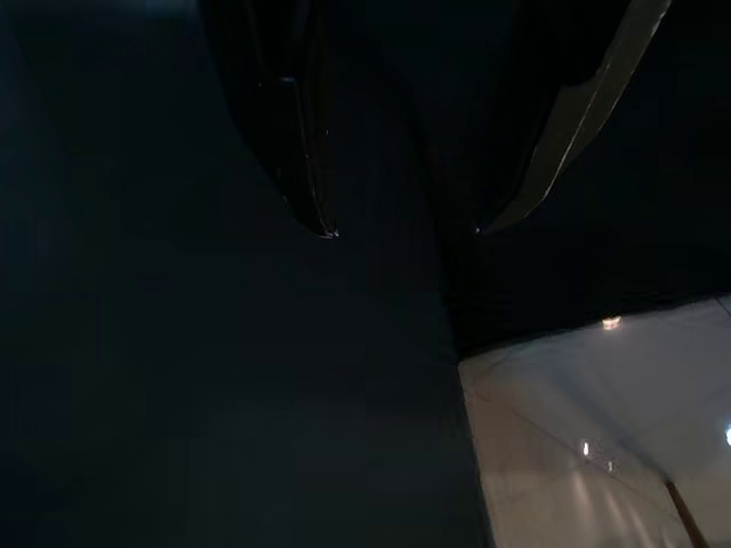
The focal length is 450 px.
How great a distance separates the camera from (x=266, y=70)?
69 millimetres

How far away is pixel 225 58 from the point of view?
6.9 cm

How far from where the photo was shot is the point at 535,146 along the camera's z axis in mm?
78

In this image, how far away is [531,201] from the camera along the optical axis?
0.308 feet

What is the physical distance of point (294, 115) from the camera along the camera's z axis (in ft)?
0.249
